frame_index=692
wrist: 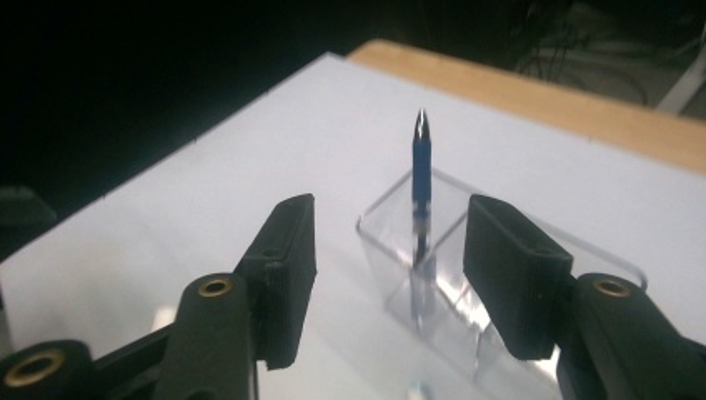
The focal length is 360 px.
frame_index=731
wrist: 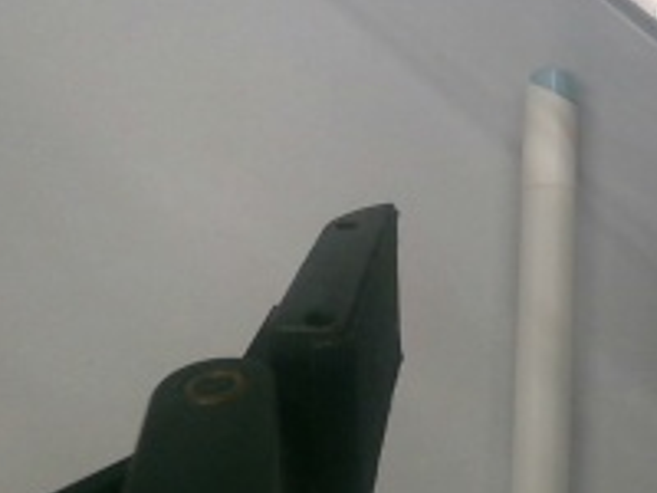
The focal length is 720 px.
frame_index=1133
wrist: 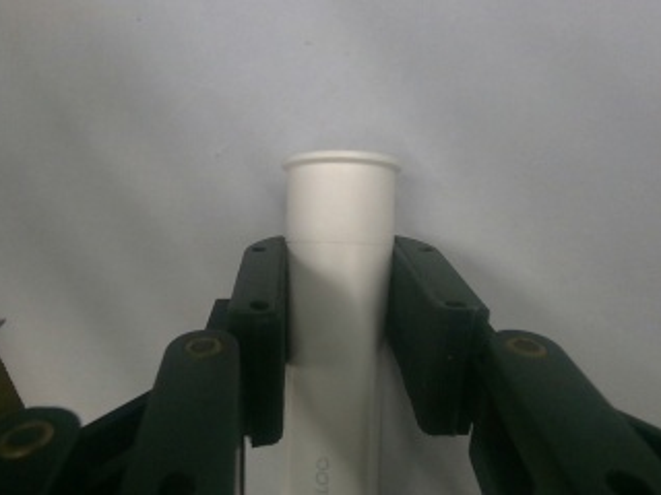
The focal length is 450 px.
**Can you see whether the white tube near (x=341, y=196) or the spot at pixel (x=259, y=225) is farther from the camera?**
It's the spot at pixel (x=259, y=225).

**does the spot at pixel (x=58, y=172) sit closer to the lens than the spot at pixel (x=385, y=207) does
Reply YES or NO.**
NO.

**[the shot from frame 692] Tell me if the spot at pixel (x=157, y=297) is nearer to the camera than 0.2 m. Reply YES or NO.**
NO.

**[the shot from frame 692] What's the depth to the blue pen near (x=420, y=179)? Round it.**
That's 0.22 m.

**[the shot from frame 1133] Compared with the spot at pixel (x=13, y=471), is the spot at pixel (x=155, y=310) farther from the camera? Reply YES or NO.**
YES.

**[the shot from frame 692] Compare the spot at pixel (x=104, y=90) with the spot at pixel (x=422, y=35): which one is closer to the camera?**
Closer: the spot at pixel (x=104, y=90)

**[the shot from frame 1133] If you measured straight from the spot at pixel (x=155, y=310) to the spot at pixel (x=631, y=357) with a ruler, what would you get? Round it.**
Approximately 0.12 m.

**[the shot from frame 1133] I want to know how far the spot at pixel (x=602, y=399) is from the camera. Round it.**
It's roughly 0.06 m from the lens.

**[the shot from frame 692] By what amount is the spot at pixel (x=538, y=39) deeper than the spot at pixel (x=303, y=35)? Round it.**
0.65 m farther.

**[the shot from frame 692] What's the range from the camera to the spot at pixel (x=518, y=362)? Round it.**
Depth: 0.16 m.

